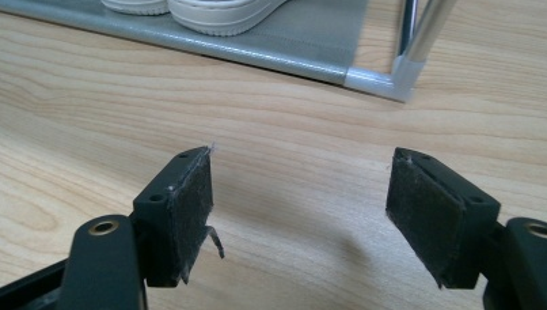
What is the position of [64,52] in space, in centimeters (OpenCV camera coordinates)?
(-13.0, -6.4, 18.4)

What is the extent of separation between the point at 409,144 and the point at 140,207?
0.417 feet

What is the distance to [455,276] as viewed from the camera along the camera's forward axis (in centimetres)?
6.9

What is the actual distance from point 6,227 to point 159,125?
0.076m

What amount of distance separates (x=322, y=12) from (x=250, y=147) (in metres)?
0.119

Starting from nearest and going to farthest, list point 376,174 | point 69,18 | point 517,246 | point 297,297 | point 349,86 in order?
point 517,246 → point 297,297 → point 376,174 → point 349,86 → point 69,18

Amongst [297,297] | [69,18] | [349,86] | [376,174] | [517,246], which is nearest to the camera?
[517,246]

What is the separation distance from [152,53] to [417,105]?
15.9 cm

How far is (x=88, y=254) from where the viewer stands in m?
0.057

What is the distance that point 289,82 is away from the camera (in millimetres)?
169

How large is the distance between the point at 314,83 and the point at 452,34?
106mm

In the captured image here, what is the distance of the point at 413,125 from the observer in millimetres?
153

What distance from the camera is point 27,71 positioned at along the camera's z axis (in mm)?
175

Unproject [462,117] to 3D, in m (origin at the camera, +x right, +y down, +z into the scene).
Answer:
(0.101, -0.020, 0.156)

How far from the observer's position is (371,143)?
147 millimetres

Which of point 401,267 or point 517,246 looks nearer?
point 517,246

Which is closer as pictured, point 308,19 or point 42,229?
point 42,229

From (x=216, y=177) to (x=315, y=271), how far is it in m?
0.060

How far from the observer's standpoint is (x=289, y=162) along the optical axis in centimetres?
14.1

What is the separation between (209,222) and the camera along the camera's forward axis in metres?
0.125

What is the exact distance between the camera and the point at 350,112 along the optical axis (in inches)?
6.20

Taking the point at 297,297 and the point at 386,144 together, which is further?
the point at 386,144

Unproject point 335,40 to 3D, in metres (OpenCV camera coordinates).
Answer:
(0.040, -0.073, 0.186)
